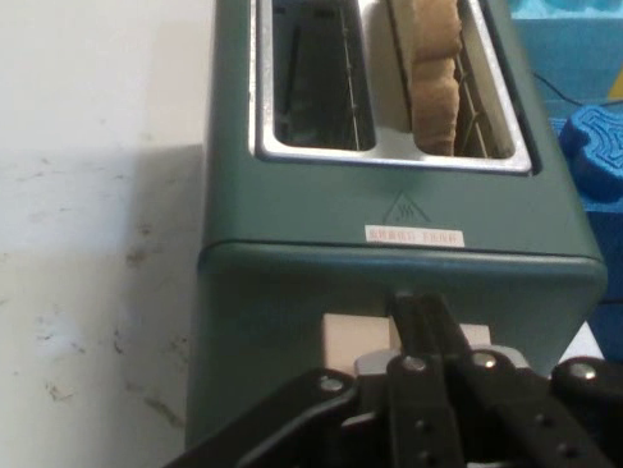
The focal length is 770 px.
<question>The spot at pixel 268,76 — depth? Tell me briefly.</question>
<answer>The spot at pixel 268,76 lies at roughly 27.5 centimeters from the camera.</answer>
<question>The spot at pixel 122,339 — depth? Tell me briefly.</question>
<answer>The spot at pixel 122,339 lies at roughly 38.0 centimeters from the camera.</answer>
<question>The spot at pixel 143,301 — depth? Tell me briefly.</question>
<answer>The spot at pixel 143,301 lies at roughly 39.6 centimeters from the camera.</answer>
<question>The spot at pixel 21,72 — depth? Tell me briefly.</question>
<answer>The spot at pixel 21,72 lies at roughly 49.7 centimeters from the camera.</answer>
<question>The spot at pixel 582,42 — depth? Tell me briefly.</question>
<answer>The spot at pixel 582,42 lies at roughly 112.5 centimeters from the camera.</answer>
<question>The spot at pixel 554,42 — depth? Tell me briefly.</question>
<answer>The spot at pixel 554,42 lies at roughly 111.6 centimeters from the camera.</answer>
